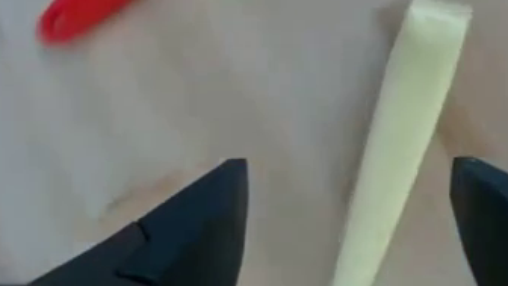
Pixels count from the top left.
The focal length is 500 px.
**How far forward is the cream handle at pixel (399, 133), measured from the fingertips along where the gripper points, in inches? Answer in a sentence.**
The fingertips would draw level with the cream handle at pixel (399, 133) after a forward move of 1.6 in.

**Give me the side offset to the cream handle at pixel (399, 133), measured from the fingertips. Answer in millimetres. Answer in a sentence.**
The TCP must translate sideways to align with the cream handle at pixel (399, 133), by 15 mm to the right.

